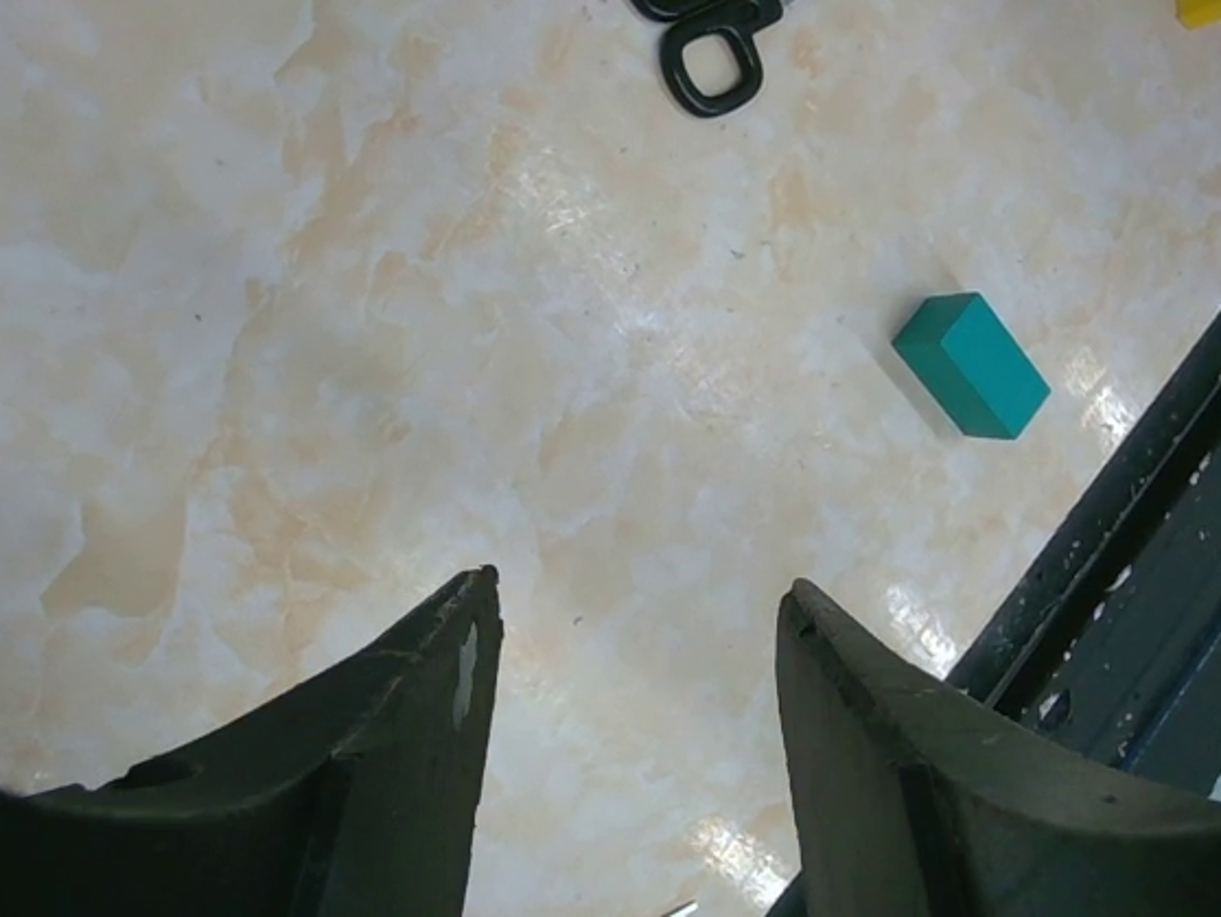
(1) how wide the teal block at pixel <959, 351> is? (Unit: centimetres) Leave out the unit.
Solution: 3.3
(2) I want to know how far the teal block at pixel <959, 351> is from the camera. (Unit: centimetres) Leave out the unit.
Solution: 32.1
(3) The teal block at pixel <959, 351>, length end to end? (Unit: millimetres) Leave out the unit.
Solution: 57
